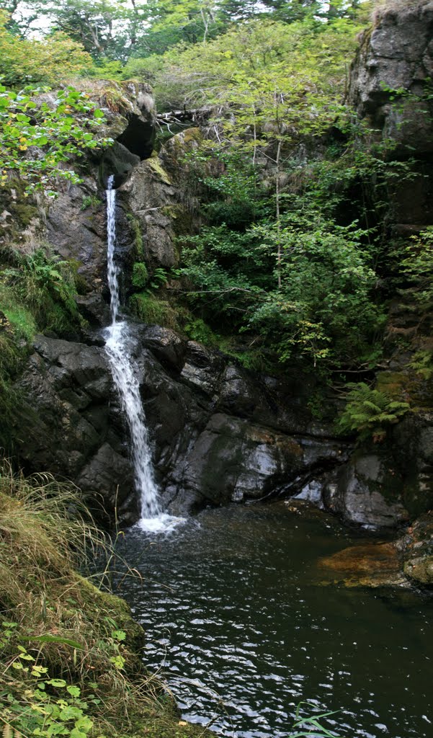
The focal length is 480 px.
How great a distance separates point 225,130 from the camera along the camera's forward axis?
11445mm

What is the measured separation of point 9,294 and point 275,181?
6575 mm

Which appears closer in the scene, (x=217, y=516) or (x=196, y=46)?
(x=217, y=516)

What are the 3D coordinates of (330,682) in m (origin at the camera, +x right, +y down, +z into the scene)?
(0.95, 2.60, 3.96)

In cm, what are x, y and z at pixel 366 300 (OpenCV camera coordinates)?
(271, -123, 864)

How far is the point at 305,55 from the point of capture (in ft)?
37.8

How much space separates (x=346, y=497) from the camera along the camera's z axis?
7559mm

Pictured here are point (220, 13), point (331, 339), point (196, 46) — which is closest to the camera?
point (331, 339)

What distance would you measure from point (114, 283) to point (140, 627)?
22.2 feet

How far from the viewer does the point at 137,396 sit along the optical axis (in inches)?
321

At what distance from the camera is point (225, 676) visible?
3.96 meters

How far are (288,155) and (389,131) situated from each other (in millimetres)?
3511

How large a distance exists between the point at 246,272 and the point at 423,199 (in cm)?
371

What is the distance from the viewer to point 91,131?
9.89m

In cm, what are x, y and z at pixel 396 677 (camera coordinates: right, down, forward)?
(153, 262, 406)

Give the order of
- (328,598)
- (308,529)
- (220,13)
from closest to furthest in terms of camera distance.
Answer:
(328,598)
(308,529)
(220,13)

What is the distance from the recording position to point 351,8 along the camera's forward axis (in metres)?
13.4

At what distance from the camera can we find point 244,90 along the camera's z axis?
32.5 ft

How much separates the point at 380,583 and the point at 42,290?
21.0 ft

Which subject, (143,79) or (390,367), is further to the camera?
(143,79)

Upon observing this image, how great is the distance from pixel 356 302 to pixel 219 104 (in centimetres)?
737

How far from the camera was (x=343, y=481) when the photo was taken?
310 inches

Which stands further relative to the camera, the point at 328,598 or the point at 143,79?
the point at 143,79
